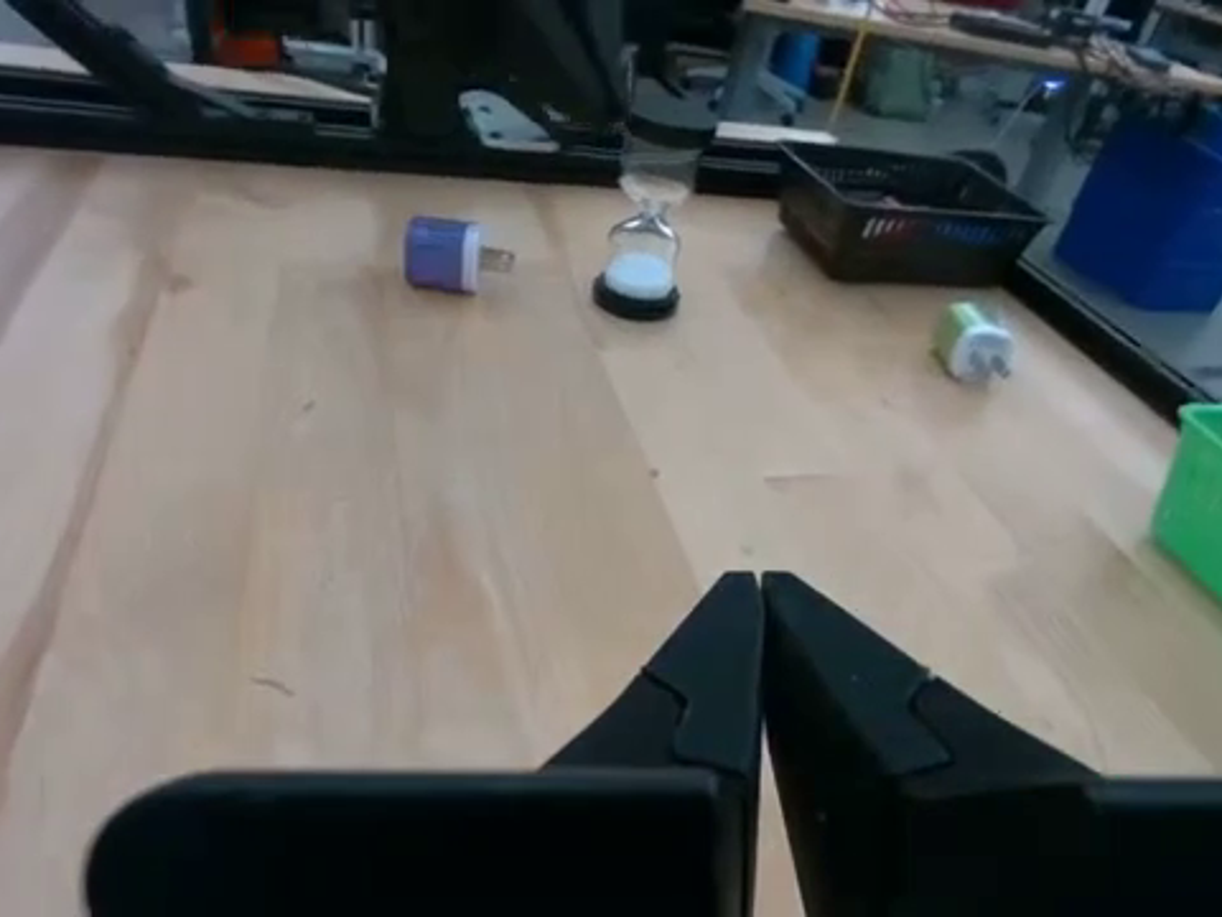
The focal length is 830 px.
1. Pushing it toward the image centre, which direction does the green clip go: left or right?
left
2. Suppose a half-photo thumbnail must exclude the green clip. Which half, right or left, should it show?
left
